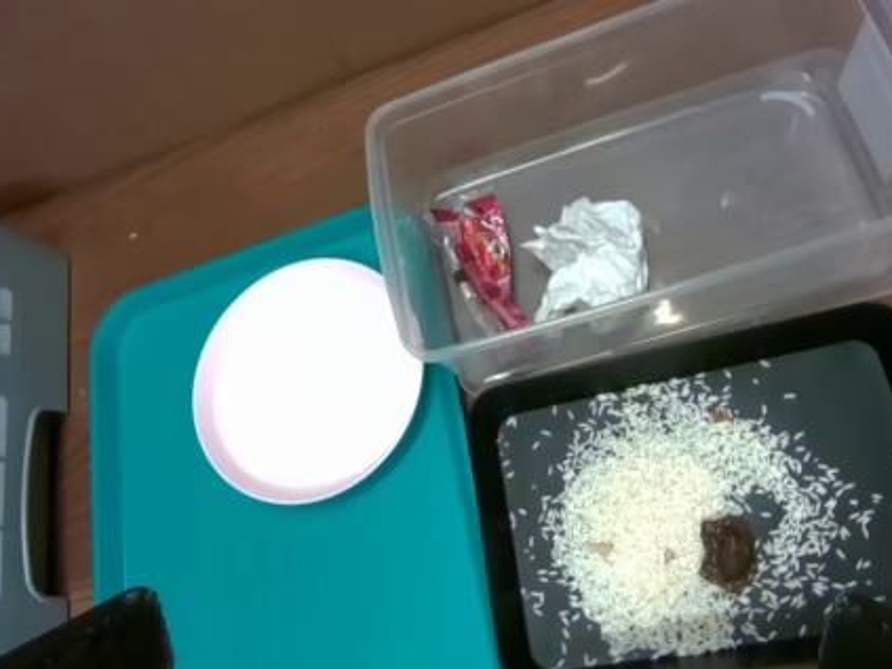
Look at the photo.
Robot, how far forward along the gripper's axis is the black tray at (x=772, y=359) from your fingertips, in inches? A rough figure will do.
about 13 in
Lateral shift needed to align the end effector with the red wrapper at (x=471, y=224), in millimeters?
18 mm to the left
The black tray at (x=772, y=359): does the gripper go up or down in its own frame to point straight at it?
down
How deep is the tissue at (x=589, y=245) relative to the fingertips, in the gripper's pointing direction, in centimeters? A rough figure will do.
about 36 cm
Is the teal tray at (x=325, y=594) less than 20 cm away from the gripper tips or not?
no
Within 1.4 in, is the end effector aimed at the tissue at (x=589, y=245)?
no
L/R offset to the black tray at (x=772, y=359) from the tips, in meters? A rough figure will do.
0.18 m to the right
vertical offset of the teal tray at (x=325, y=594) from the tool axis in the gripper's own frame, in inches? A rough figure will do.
10 in down
